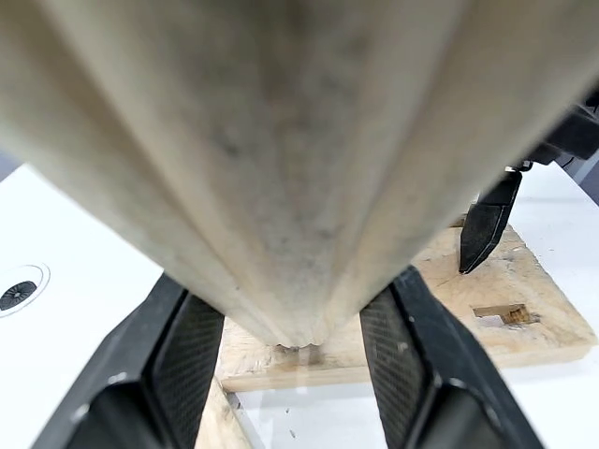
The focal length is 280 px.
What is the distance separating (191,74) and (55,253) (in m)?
0.304

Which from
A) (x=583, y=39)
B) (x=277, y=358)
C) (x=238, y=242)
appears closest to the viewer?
(x=583, y=39)

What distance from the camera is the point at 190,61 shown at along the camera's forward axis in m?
0.032

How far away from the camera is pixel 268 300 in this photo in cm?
7.0

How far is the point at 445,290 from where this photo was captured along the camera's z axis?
19.6cm

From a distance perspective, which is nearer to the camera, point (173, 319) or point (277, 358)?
point (173, 319)

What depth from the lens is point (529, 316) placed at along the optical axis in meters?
0.182

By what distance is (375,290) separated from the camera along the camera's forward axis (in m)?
0.069

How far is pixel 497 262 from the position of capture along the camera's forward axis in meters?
0.211

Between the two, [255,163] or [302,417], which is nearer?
[255,163]

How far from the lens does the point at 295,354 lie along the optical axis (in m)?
0.166

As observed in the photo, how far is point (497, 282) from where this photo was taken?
7.85 inches

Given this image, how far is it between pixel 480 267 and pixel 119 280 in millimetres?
283

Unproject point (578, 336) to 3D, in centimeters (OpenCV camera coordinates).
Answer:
(17.2, 6.0, 17.3)

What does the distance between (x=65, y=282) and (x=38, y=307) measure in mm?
25

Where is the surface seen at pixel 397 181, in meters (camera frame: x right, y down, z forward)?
(0.015, -0.009, 0.045)

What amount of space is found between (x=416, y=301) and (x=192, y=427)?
0.195 feet

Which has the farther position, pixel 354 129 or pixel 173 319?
pixel 173 319

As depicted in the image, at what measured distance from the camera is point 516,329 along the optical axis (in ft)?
0.586

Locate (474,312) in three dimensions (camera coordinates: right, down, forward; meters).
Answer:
(0.115, 0.048, 0.186)

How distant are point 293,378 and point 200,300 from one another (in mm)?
118

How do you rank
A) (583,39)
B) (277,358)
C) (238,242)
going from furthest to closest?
(277,358) → (238,242) → (583,39)
